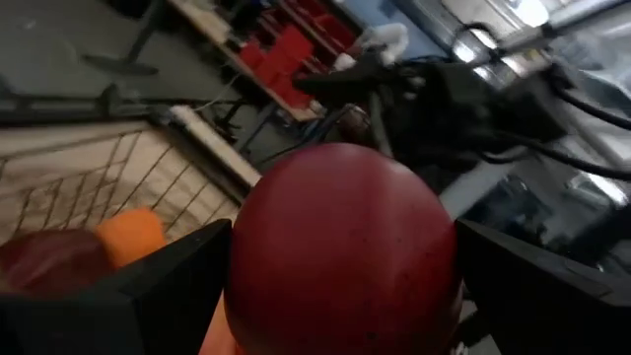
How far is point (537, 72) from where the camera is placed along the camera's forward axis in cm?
30.6

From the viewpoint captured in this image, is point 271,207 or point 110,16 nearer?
point 271,207

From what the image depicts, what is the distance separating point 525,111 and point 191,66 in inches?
156.73

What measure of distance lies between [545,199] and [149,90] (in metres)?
4.682

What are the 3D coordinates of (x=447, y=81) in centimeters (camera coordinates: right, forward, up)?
(10.8, 26.5, 8.3)

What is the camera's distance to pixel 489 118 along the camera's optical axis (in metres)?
0.266

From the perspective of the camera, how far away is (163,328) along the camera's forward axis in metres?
0.067

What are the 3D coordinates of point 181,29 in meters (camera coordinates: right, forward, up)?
(-1.612, 3.763, 1.798)

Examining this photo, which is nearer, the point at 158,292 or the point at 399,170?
the point at 158,292

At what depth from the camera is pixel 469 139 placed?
27.1 centimetres

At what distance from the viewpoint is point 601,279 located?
0.216 ft

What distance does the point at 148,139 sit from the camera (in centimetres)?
57.0

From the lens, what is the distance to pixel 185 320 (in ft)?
0.250

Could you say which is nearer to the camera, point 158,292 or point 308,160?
point 158,292

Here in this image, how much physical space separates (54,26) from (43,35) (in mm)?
241

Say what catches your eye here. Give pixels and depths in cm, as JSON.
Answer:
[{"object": "dark red apple", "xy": [339, 250], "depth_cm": 8.1}]

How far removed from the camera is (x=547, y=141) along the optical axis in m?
0.275

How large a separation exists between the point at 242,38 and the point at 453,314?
252.2 cm
